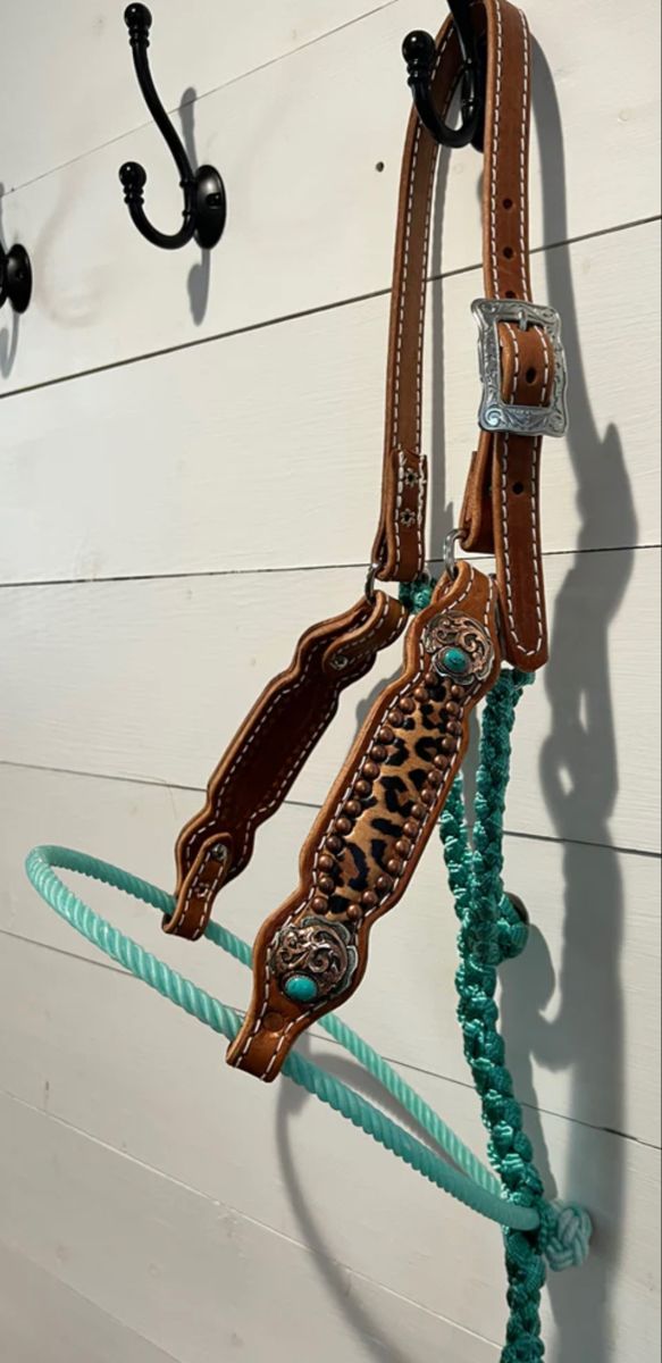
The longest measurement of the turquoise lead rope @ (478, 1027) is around 0.29 m.
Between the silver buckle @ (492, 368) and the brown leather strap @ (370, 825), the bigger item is the brown leather strap.
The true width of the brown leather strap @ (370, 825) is 0.04 m.
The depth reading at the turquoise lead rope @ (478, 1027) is 0.73 m.
